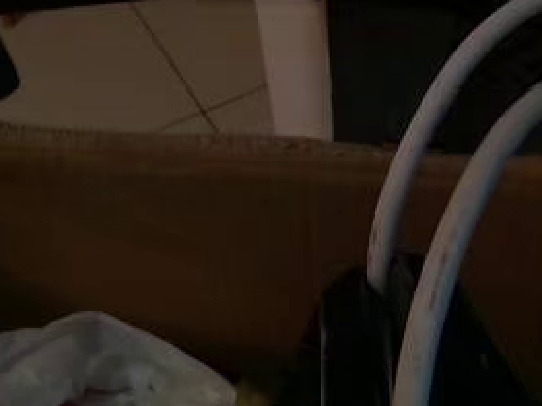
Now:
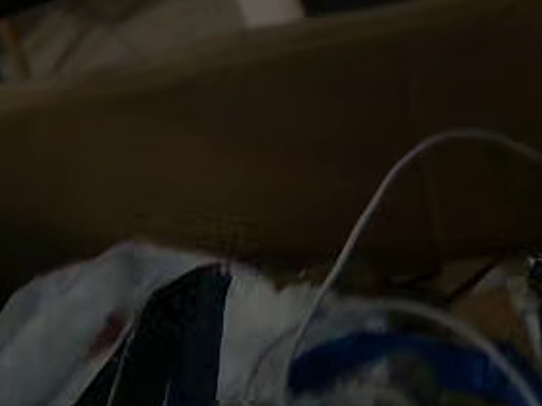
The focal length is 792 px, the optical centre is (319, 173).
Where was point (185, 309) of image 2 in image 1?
on the gripper
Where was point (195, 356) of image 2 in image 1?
on the gripper
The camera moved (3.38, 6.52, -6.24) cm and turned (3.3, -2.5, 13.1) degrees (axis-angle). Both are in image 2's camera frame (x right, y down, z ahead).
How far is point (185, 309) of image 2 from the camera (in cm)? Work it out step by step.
Match in image 1: it moves with the camera, so can't triangulate
Estimated depth ≈ 9.3 cm
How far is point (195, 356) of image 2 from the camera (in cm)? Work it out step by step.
Match in image 1: it moves with the camera, so can't triangulate
Estimated depth ≈ 8.9 cm
